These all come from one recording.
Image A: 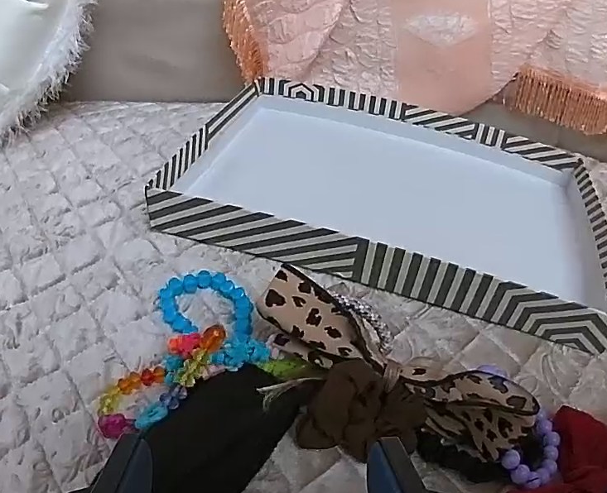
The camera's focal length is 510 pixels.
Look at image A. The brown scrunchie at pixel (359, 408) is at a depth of 23 cm.
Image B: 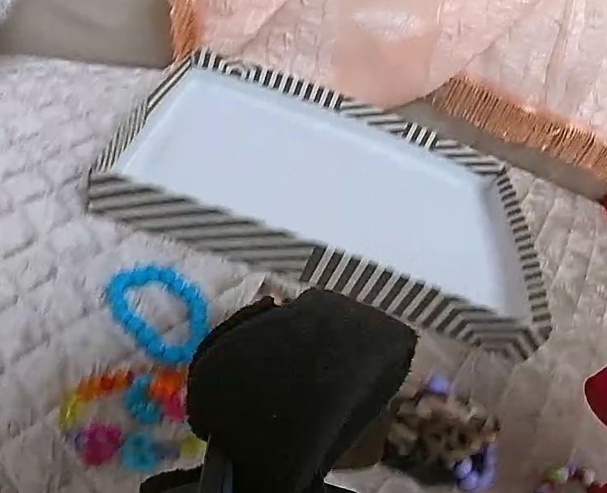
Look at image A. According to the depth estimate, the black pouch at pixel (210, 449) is 19 cm from the camera.
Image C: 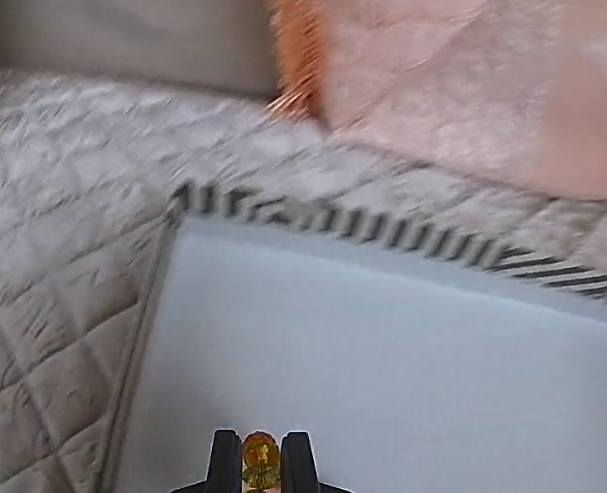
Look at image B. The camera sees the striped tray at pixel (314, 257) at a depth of 31 cm.
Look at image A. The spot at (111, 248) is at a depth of 34 cm.
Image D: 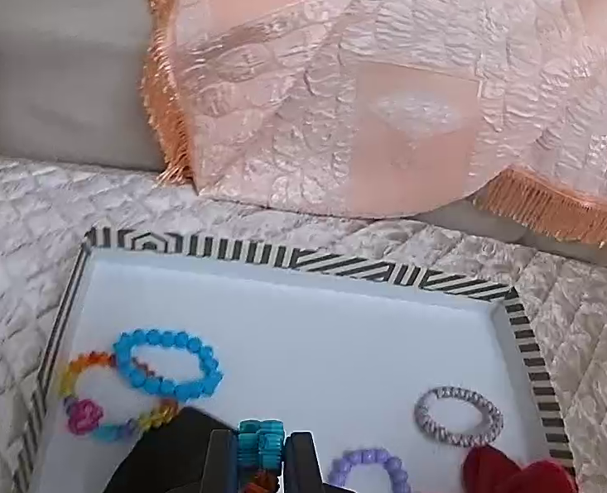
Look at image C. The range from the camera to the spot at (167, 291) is 20 cm.
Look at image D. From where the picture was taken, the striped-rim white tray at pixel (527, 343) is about 36 cm away.
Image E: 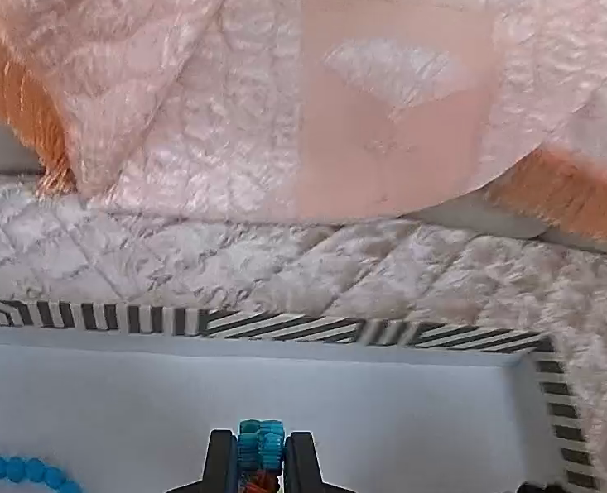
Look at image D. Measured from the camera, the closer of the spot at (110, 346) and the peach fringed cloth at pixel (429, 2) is the spot at (110, 346).
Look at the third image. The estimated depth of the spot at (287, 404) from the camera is 19 cm.
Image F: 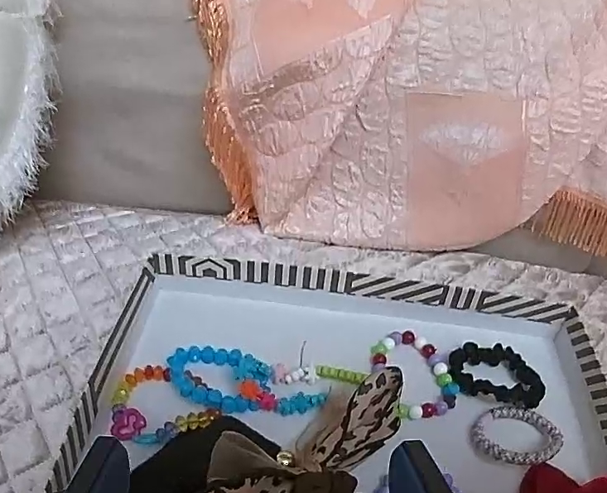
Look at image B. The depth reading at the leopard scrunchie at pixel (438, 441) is 25 cm.
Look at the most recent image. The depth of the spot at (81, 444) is 25 cm.
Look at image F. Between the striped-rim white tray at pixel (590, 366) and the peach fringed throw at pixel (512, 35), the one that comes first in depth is the striped-rim white tray.
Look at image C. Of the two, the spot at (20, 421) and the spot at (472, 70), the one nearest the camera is the spot at (20, 421).
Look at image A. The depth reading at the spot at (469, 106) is 52 cm.
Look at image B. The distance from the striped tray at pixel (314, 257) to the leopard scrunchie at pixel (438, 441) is 13 cm.
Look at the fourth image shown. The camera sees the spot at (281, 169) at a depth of 45 cm.
